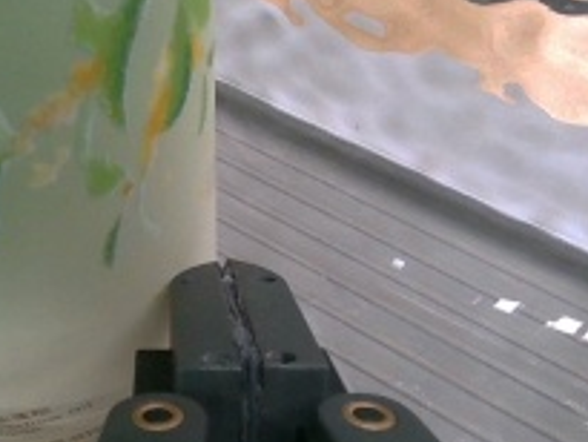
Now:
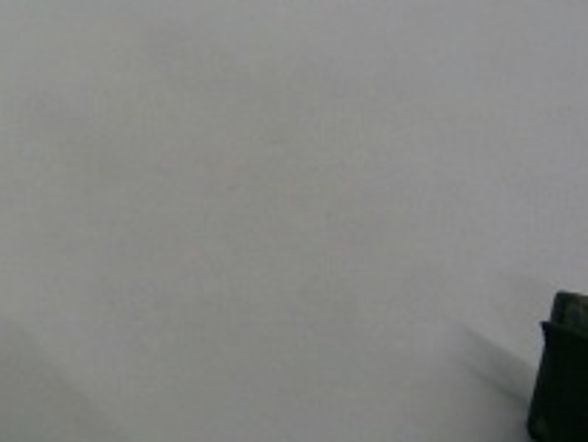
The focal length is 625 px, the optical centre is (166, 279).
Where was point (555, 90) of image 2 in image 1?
out of view
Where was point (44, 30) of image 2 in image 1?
out of view
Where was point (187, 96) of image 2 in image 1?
out of view
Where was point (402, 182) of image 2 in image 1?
out of view
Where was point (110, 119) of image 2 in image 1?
out of view
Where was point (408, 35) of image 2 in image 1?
out of view
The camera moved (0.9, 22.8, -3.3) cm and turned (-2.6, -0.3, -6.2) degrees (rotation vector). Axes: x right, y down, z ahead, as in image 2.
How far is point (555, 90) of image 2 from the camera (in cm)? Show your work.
Match in image 1: out of view, so can't triangulate
Depth ≈ 12.5 cm
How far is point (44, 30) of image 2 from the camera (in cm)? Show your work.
Match in image 1: out of view, so can't triangulate
Depth ≈ 13.2 cm
